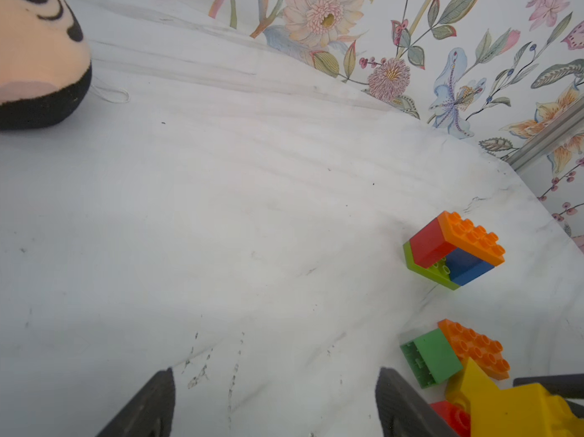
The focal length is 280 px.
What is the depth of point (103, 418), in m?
0.128
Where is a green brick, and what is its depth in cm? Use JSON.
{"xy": [437, 273], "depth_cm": 29.0}
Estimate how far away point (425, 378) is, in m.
0.211
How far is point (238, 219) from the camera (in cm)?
23.1
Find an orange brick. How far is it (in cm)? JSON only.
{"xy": [474, 346], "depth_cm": 24.9}
